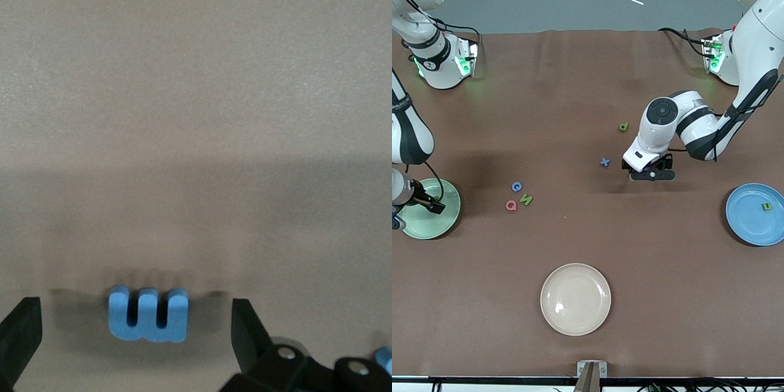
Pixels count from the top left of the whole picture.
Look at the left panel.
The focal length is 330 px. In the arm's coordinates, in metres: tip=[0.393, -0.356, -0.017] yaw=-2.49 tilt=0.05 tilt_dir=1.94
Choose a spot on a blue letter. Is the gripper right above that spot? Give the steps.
Blue letter: at (148, 315)
Where the gripper would land: (136, 317)
Gap right in the picture ≈ 0.006 m
Gap up in the picture ≈ 0.010 m
Picture right, in the arm's axes = (cos(yaw), sin(yaw)) = (cos(-2.49), sin(-2.49)) = (-0.795, -0.606)
Picture up, in the arm's axes = (-sin(yaw), cos(yaw)) = (0.606, -0.795)
Move = gap right * picture right + gap up * picture up = 0.006 * (-0.795, -0.606) + 0.010 * (0.606, -0.795) = (0.001, -0.012) m
Target = tip + move = (0.393, -0.356) + (0.001, -0.012) = (0.394, -0.368) m
Length of the move = sqrt(0.001^2 + (-0.012)^2) = 0.012 m
Lined up (within 0.02 m)? 0.012 < 0.02, so yes
